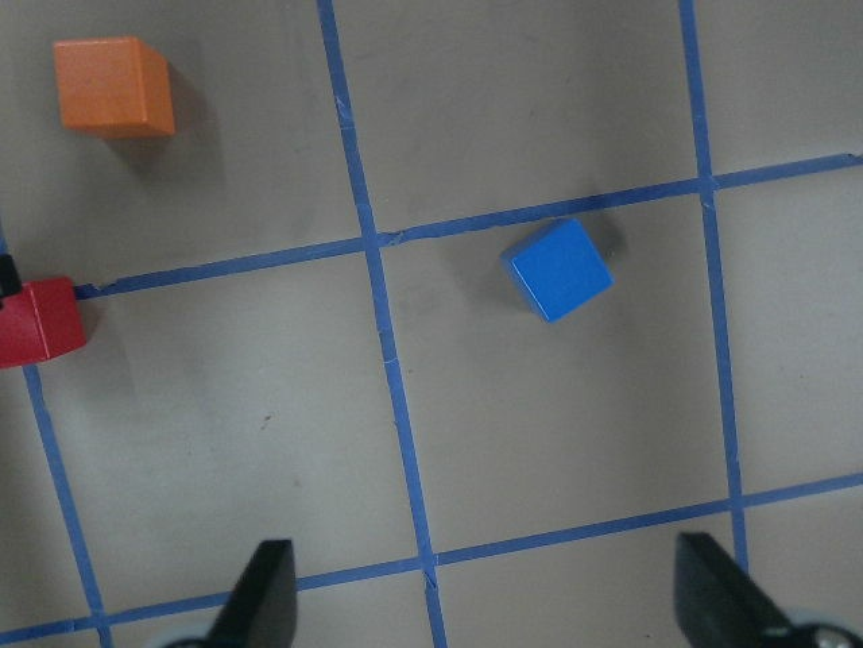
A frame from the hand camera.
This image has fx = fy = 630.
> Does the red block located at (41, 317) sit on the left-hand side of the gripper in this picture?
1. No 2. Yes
2.
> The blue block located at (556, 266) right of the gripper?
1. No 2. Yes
2.
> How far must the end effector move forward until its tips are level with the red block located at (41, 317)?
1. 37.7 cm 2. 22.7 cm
2.
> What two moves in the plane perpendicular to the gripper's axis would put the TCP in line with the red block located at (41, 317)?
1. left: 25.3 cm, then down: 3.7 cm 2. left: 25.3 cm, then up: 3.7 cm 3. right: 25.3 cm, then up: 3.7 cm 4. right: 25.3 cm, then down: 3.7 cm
2.
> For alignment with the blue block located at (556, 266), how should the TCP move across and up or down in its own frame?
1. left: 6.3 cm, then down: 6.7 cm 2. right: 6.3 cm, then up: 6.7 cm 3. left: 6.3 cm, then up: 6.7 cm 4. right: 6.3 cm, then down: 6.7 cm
2.
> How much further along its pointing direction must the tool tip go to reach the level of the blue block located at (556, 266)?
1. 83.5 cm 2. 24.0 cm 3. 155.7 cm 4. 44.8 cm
2.
